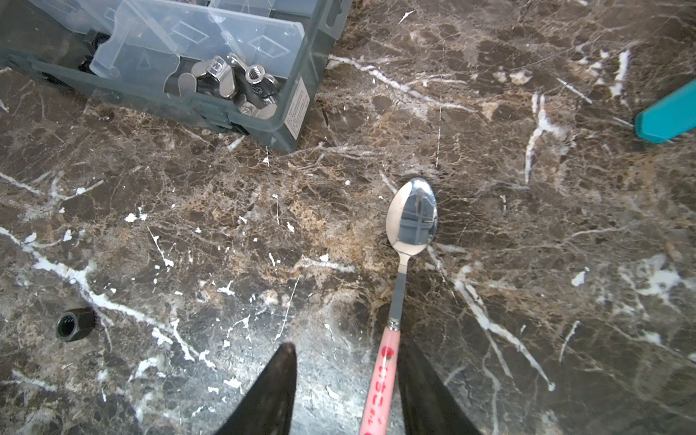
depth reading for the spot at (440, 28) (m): 0.214
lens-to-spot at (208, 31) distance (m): 0.192
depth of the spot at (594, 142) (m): 0.179
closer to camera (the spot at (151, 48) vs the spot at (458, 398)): spot at (458, 398)
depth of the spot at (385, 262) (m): 0.181
